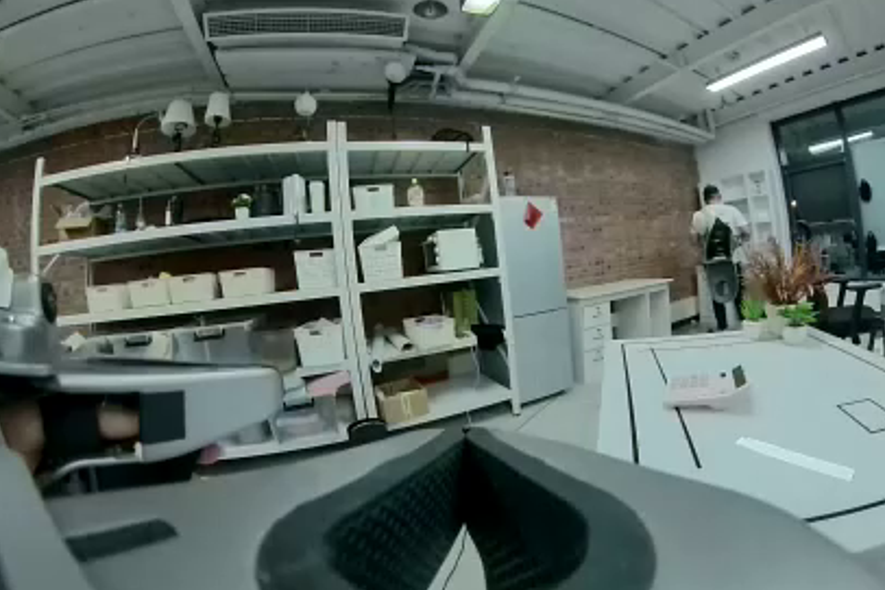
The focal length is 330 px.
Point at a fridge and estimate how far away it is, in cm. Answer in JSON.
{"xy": [530, 238], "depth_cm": 226.1}
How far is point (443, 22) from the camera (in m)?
2.115
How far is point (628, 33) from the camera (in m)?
2.269
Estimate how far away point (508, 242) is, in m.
2.202
